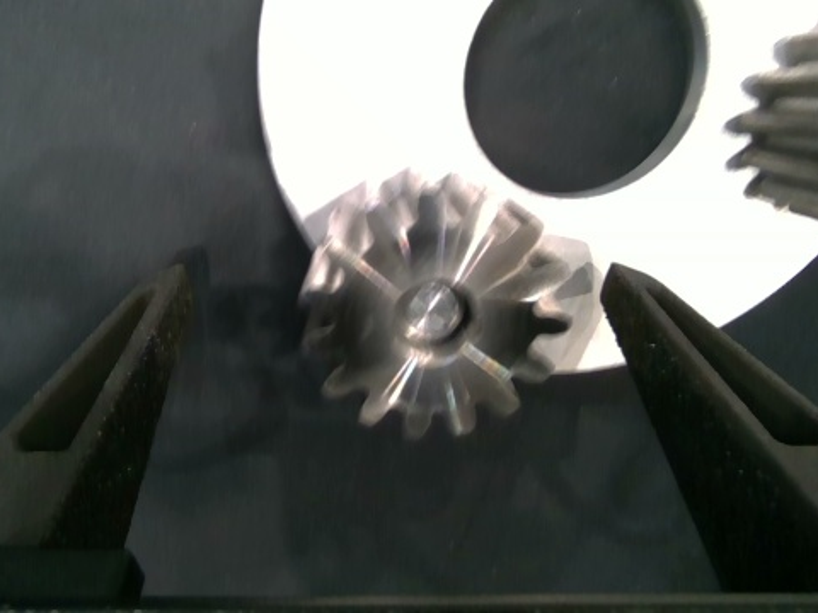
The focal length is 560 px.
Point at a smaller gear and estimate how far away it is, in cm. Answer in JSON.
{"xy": [437, 274], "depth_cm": 10.1}
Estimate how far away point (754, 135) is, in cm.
11.6
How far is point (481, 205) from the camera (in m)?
0.106
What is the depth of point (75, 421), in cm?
8.5
